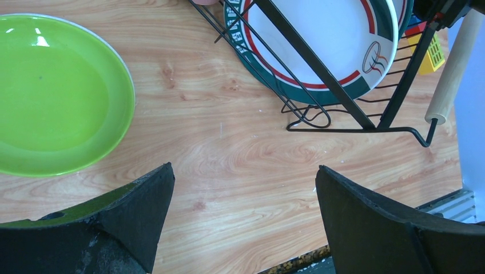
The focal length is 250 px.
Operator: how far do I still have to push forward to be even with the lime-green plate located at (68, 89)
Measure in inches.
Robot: 4.6in
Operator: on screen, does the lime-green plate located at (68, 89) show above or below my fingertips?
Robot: above
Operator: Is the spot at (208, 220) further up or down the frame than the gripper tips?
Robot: down
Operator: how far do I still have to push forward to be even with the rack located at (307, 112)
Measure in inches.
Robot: 7.8in
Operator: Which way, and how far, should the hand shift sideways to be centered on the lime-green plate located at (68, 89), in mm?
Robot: left: 182mm
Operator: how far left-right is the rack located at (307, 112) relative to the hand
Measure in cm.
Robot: right: 9.6cm
